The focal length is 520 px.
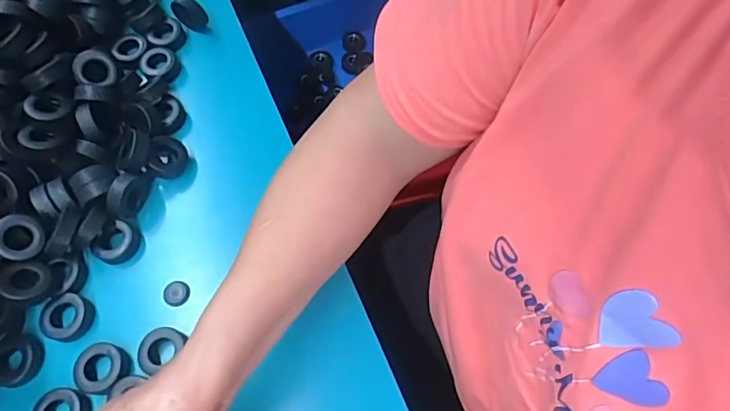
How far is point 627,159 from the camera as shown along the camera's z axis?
0.731ft

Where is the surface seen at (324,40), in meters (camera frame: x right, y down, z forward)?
(-0.073, -0.295, 0.922)

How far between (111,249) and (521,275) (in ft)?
1.145

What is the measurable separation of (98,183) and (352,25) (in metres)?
0.592

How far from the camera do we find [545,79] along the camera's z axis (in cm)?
24.9

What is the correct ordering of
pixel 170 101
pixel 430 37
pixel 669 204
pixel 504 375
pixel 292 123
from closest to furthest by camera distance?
pixel 669 204
pixel 430 37
pixel 504 375
pixel 170 101
pixel 292 123

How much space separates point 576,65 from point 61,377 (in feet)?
1.407

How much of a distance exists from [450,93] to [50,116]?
36.2 cm

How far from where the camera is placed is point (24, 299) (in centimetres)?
40.8

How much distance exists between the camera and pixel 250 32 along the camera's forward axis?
0.854 meters

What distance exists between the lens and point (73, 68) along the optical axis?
1.573 ft

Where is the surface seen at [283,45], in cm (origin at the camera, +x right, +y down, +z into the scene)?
(-14.0, -27.4, 88.5)

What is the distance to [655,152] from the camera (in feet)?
0.698

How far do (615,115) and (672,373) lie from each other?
0.114 m

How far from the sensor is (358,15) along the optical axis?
90.8 centimetres

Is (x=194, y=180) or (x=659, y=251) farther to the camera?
(x=194, y=180)

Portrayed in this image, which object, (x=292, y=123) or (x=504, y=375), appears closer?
(x=504, y=375)

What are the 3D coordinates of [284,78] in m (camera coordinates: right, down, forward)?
(-0.132, -0.209, 0.846)

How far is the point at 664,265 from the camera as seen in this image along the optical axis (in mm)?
217

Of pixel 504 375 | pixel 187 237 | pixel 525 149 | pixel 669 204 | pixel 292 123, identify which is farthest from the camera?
pixel 292 123

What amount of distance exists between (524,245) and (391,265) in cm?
24.2

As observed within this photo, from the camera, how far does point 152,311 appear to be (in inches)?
16.94

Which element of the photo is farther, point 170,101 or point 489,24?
point 170,101
